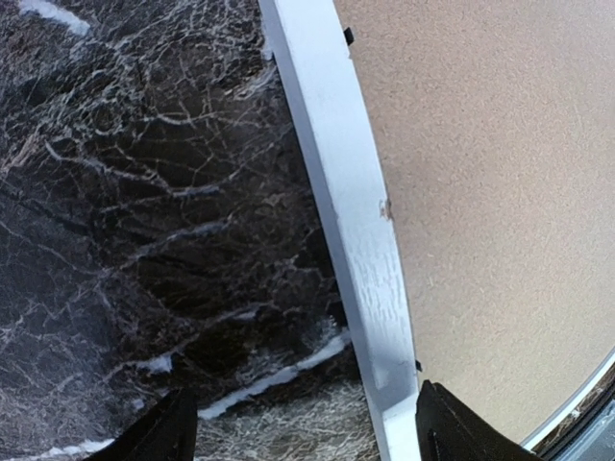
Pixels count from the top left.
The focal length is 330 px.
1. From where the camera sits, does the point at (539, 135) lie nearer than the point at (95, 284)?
No.
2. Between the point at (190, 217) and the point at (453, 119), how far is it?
Approx. 0.08 m.
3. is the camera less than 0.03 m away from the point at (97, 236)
No.
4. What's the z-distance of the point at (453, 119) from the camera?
Approx. 0.09 m.
